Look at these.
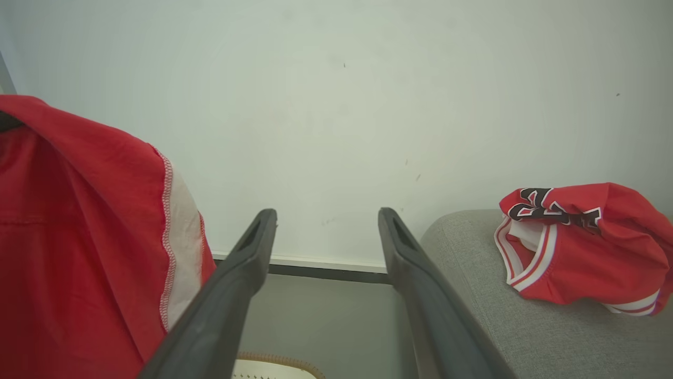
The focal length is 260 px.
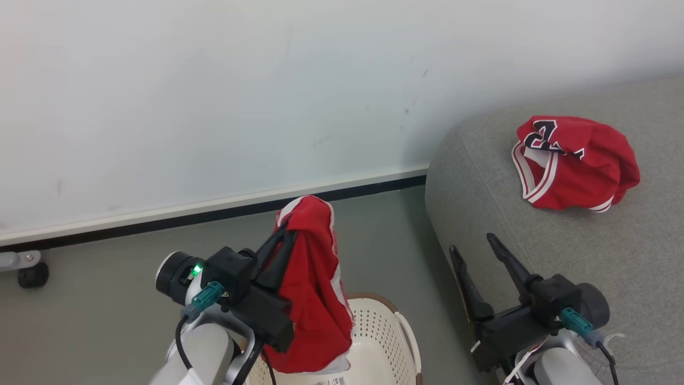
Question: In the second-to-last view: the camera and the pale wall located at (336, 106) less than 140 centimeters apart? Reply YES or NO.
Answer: YES

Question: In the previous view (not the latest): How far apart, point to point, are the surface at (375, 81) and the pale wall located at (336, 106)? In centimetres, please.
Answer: 9.6

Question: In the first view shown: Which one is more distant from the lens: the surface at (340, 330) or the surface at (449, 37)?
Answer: surface at (340, 330)

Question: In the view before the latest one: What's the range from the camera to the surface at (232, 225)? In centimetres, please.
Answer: 74.9

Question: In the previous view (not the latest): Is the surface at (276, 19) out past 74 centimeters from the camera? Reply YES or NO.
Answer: NO

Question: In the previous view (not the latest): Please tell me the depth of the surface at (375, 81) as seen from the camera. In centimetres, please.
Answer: 53.3

